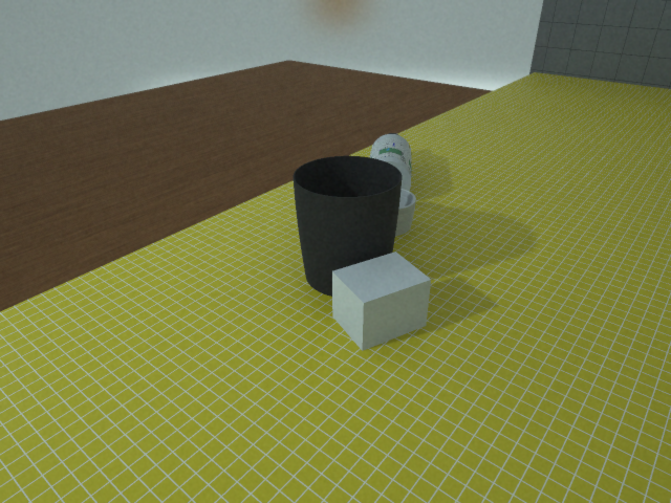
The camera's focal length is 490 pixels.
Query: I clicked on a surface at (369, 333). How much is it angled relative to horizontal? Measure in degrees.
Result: 90
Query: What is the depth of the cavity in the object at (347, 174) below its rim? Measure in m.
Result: 0.10
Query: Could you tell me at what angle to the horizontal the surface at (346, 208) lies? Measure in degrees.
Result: 89
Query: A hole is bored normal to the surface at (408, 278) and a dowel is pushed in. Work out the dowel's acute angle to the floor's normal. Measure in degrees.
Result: 0
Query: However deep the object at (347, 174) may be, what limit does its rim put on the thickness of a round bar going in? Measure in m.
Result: 0.09
